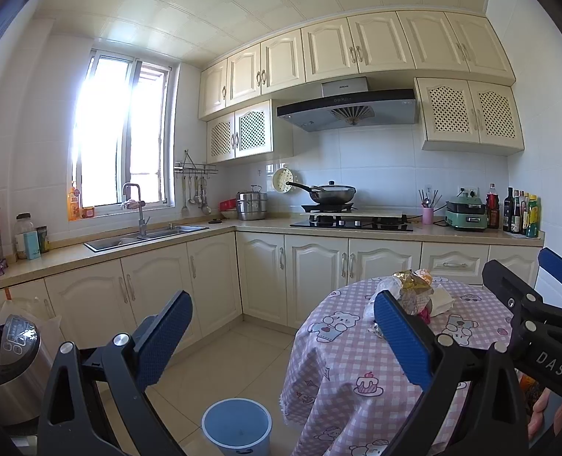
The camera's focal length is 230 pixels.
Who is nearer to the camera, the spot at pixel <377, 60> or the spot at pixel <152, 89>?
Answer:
The spot at pixel <377, 60> sits closer.
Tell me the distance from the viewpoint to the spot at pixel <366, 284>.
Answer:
About 2.2 ft.
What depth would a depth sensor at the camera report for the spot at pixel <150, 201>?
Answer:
5.6 ft, roughly.
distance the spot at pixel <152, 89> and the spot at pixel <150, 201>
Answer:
It comes to 3.5 ft.
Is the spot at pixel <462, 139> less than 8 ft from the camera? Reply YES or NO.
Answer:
YES
